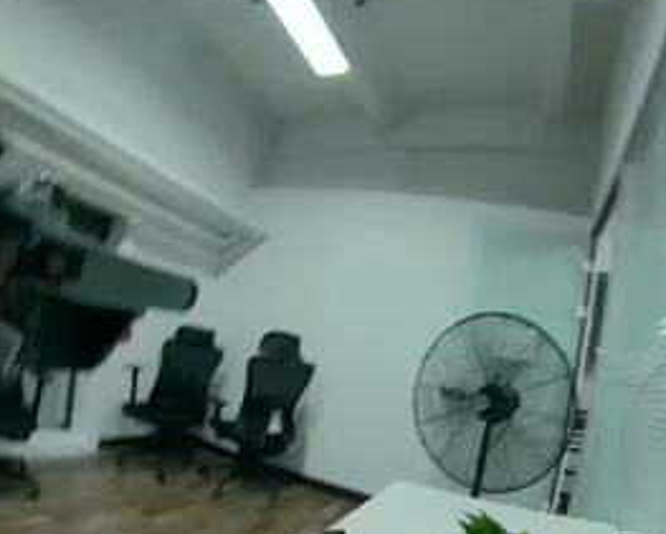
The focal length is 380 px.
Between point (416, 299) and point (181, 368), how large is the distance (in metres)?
1.98

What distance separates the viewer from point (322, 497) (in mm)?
2694

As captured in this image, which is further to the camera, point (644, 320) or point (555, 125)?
point (555, 125)

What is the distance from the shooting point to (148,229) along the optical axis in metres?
3.19

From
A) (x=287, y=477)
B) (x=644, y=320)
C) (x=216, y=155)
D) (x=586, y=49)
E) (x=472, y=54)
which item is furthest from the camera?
(x=216, y=155)

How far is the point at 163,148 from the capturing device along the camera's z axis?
3.20 meters

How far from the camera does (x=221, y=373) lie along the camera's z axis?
11.410ft

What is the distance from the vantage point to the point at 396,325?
2838 millimetres

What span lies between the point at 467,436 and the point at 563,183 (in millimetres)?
2128

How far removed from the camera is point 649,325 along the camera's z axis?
2.574 ft

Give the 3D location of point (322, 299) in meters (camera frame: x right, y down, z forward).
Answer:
(-0.086, 0.262, 3.204)

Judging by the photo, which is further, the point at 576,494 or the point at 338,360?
the point at 338,360

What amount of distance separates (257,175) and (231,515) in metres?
2.96

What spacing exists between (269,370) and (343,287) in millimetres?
899

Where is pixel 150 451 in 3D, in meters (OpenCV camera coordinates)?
(-1.637, 1.452, 3.117)

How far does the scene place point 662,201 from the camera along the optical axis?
87.2cm

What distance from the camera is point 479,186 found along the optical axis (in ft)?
9.41

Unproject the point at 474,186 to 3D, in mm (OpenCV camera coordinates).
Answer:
(1063, -670, 2886)

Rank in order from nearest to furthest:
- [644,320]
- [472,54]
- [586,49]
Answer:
[644,320]
[586,49]
[472,54]

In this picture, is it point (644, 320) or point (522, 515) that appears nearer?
point (522, 515)

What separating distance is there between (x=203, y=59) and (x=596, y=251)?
11.493 feet

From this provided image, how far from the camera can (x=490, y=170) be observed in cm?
287.4

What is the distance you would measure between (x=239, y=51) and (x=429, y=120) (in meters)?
1.71
